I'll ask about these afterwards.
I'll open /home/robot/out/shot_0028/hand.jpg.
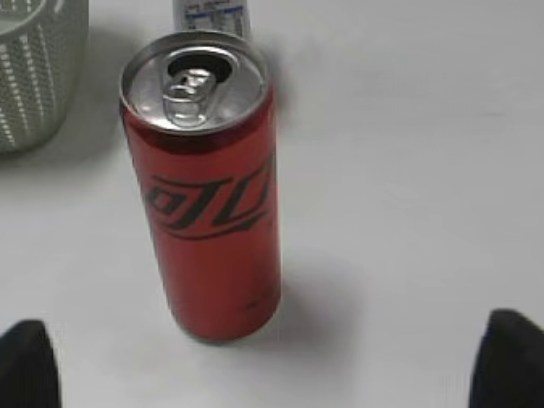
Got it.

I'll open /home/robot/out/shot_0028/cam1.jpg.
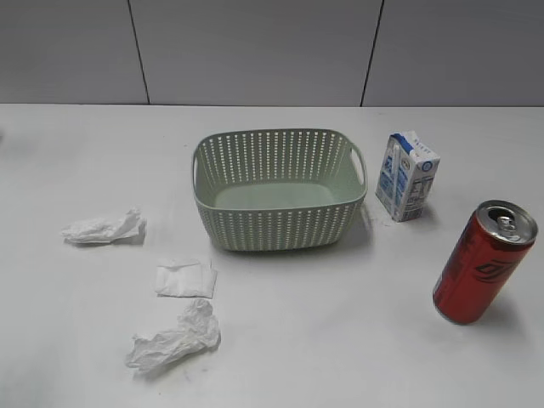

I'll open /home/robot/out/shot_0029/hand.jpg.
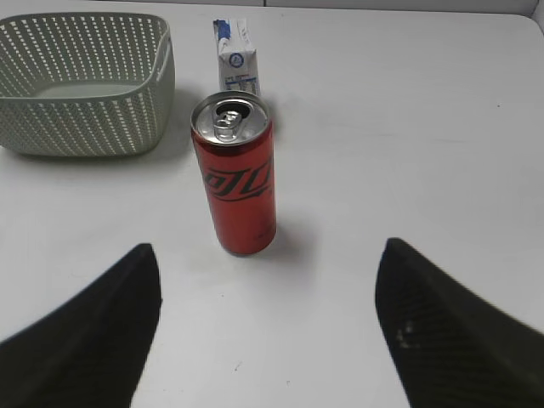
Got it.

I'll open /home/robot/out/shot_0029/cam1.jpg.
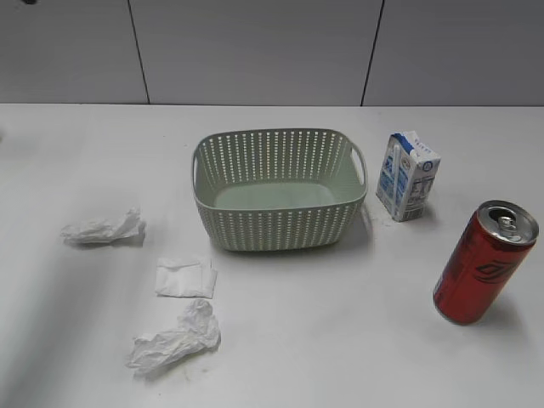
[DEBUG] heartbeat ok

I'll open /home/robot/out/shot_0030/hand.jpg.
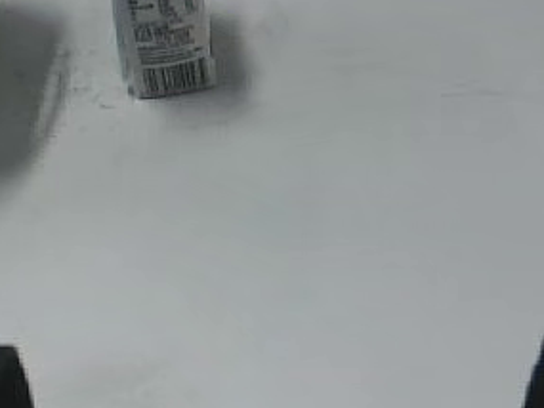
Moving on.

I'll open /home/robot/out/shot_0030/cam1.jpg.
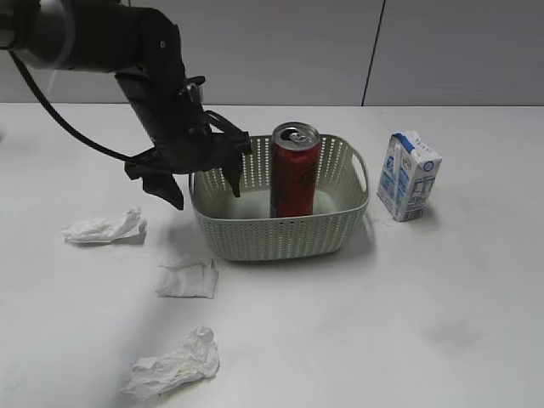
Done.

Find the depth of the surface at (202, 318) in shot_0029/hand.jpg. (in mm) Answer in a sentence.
The camera is 330 millimeters from the surface at (202, 318) in shot_0029/hand.jpg.
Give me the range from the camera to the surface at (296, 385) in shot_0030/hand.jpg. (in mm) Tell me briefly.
I'd estimate 357 millimeters.
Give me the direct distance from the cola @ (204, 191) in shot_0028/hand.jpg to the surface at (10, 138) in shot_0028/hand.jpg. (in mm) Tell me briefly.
Roughly 194 millimeters.
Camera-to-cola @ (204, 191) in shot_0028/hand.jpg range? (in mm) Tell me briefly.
Approximately 278 millimeters.
